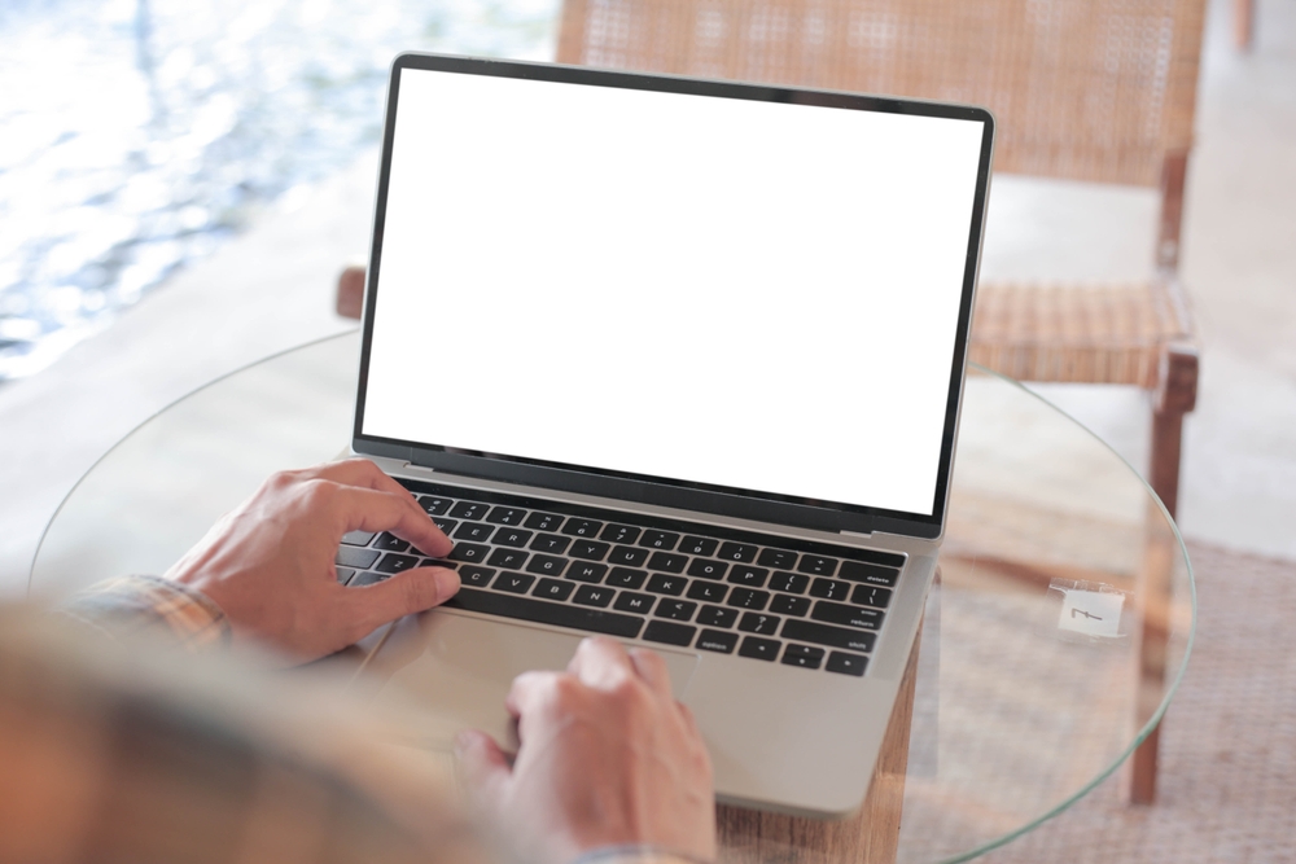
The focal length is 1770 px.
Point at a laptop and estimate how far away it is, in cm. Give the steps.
Position in the image: (670, 391)
Edges: (592, 70), (779, 811)
Span in the image = √((779 − 592)² + (811 − 70)²) = 764 px
Actual span ≈ 39.0 cm
Depth = focal length × actual span / span in the image = 1770 × 39.0 / 764 = 90.4 cm
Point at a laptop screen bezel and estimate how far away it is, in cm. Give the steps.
Position in the image: (652, 483)
Edges: (372, 250), (958, 390)
Span in the image = √((958 − 372)² + (390 − 250)²) = 602 px
Actual span ≈ 31.1 cm
Depth = focal length × actual span / span in the image = 1770 × 31.1 / 602 = 91.4 cm
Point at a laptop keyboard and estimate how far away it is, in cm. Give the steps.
Position in the image: (648, 579)
Edges: (345, 536), (885, 610)
Span in the image = √((885 − 345)² + (610 − 536)²) = 545 px
Actual span ≈ 26.6 cm
Depth = focal length × actual span / span in the image = 1770 × 26.6 / 545 = 86.4 cm
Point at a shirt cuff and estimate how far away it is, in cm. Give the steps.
Position in the image: (150, 612)
Edges: (62, 604), (228, 623)
Span in the image = √((228 − 62)² + (623 − 604)²) = 167 px
Actual span ≈ 7.1 cm
Depth = focal length × actual span / span in the image = 1770 × 7.1 / 167 = 75.3 cm
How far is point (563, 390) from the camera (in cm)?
92.9
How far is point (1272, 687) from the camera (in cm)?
134.9
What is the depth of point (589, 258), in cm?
92.5
